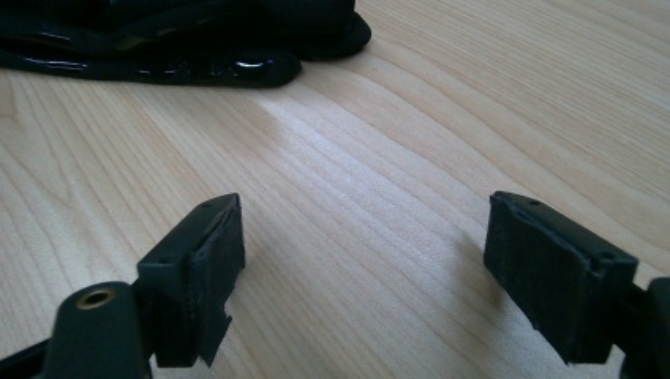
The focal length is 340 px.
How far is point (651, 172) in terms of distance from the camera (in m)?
0.12

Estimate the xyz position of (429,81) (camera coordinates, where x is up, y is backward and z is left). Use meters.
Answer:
(0.044, -0.141, -0.039)

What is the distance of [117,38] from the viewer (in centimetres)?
13.4

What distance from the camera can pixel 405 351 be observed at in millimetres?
91

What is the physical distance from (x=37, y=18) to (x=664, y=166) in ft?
0.81

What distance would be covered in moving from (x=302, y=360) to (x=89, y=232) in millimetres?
78

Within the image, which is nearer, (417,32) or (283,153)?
(283,153)

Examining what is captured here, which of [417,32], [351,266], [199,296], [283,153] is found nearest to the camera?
[199,296]

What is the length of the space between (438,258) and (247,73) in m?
0.10

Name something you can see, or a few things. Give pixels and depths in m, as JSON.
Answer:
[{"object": "glove", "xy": [198, 40], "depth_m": 0.138}]

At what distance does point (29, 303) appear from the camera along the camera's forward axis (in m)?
0.10

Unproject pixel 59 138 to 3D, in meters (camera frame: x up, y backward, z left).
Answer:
(0.019, -0.126, 0.102)

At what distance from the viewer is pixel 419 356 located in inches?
3.57

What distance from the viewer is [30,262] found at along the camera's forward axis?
0.338 ft

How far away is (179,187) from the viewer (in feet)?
0.38

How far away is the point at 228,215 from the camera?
76 millimetres

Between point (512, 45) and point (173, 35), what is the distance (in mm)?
144

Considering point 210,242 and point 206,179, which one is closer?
point 210,242
